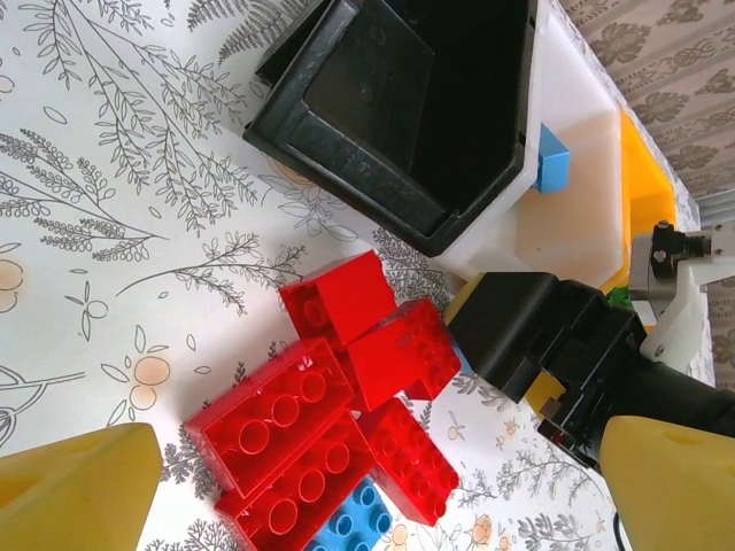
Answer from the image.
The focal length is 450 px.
Question: can u tell if the black container at 396,106 is left or right of gripper
A. left
B. right
Answer: B.

Question: In the wrist camera image, what side-to-side and up-down translation aligns the tool tip with the blue lego at 555,160?
A. left 130 millimeters, up 7 millimeters
B. right 130 millimeters, up 7 millimeters
Answer: B.

Question: Is the blue lego at 555,160 beyond where the jaws end up after a 110 millimeters advance along their pointing direction?
A. No
B. Yes
Answer: B.

Question: What is the up/down distance the TCP must travel in the tool frame to align with the black container at 396,106?
A. up 45 millimeters
B. down 45 millimeters
Answer: A.

